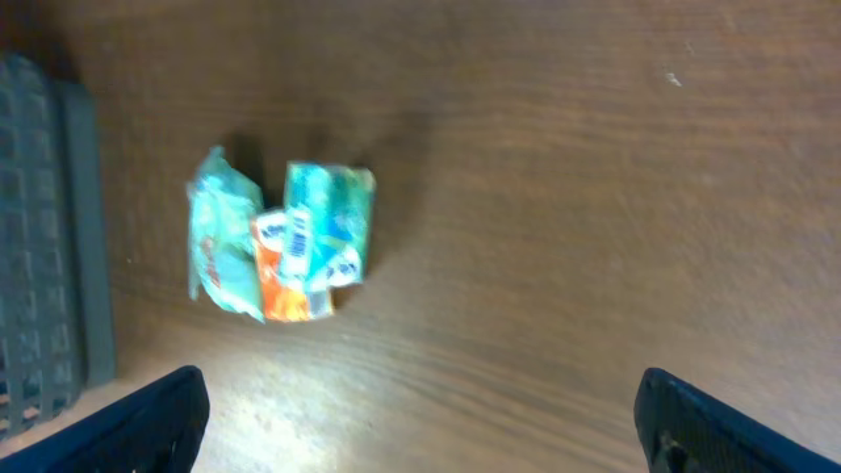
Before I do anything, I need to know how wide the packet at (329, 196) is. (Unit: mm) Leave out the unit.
49
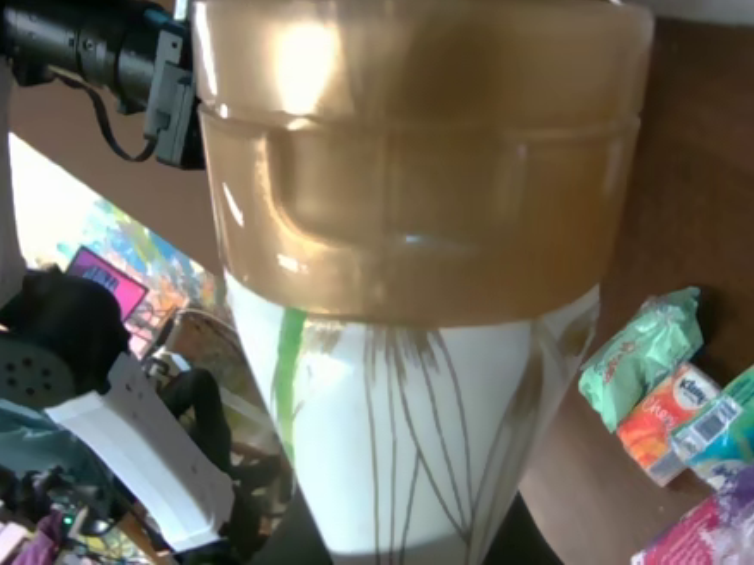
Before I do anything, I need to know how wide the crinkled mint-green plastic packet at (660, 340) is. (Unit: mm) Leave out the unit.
46
